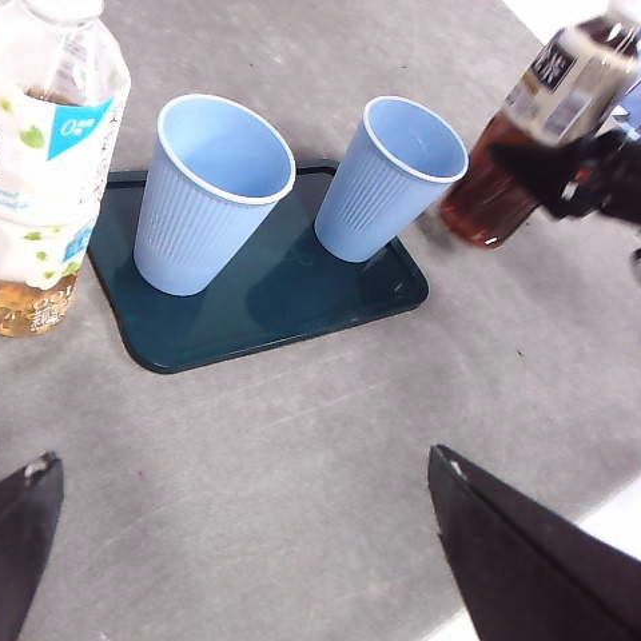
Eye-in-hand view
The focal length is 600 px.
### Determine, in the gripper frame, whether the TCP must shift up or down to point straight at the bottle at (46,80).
up

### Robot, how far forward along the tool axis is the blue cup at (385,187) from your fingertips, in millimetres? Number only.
318

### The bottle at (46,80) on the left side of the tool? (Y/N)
Y

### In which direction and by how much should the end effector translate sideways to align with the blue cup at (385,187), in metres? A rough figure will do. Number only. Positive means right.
0.09

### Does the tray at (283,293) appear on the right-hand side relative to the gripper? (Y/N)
Y

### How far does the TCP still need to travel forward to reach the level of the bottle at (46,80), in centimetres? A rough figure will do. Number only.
15

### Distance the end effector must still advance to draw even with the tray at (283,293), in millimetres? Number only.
318

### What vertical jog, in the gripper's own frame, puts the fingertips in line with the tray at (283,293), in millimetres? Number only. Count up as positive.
-65

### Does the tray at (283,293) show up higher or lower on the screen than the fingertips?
higher

